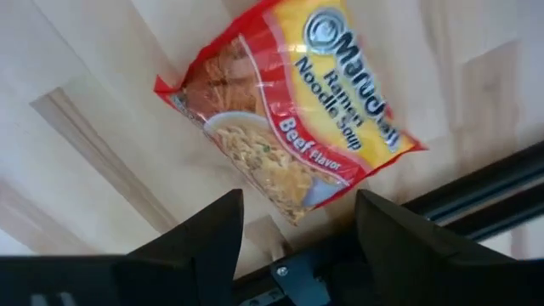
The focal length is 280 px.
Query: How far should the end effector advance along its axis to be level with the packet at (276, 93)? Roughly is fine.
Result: About 6 cm.
